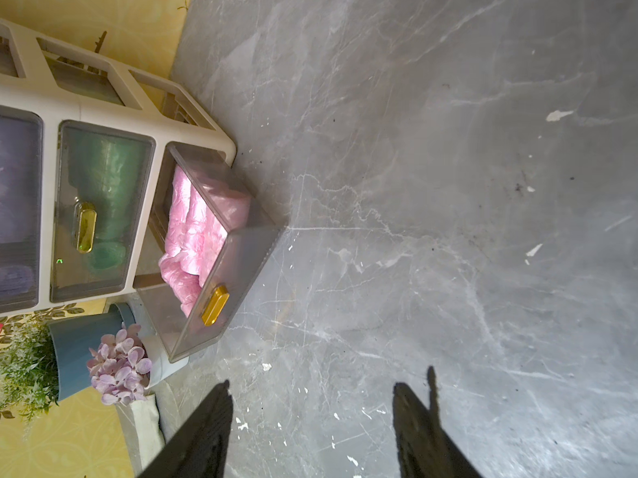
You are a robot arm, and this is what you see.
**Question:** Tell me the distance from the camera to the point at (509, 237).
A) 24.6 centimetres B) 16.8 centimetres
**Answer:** B) 16.8 centimetres

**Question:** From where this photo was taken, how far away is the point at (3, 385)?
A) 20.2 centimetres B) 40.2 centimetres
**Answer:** B) 40.2 centimetres

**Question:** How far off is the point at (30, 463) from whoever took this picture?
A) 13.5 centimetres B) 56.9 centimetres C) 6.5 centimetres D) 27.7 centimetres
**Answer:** B) 56.9 centimetres

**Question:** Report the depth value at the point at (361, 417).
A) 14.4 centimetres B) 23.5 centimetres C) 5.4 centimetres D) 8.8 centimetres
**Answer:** B) 23.5 centimetres

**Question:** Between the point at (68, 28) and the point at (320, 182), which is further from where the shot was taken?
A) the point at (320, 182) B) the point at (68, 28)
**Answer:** B) the point at (68, 28)

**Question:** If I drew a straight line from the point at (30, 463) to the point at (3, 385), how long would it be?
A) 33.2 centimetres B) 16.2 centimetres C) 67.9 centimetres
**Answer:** A) 33.2 centimetres

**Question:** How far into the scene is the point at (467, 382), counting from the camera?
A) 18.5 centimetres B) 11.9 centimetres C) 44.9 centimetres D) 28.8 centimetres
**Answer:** A) 18.5 centimetres

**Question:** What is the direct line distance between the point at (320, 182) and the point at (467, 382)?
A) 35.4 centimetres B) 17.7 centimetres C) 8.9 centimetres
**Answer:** B) 17.7 centimetres

